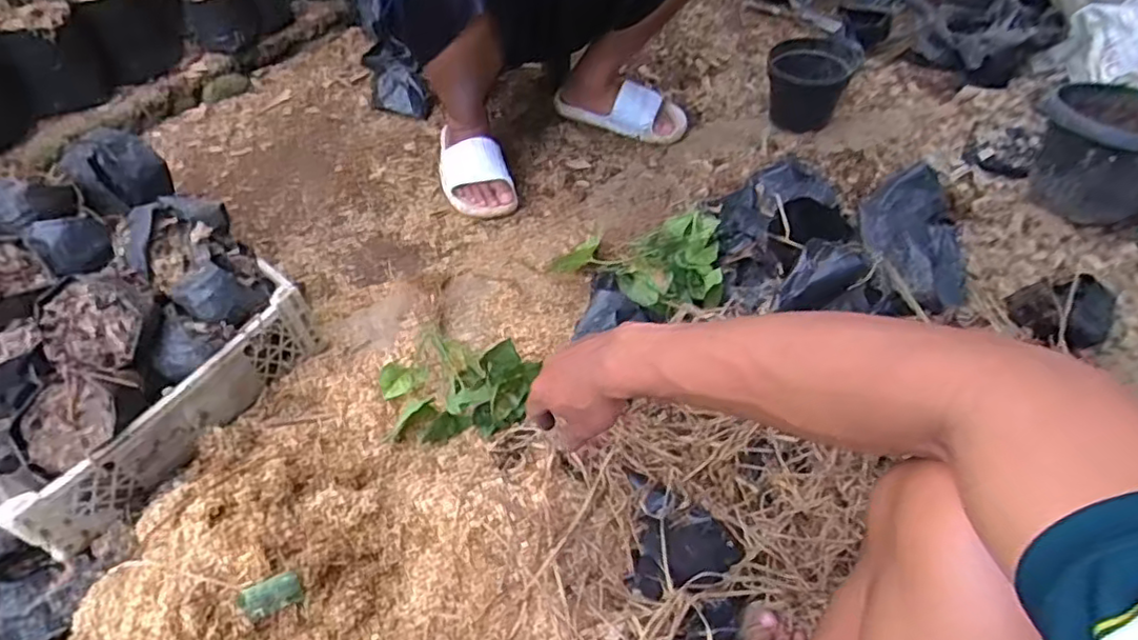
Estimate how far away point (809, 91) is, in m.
1.350
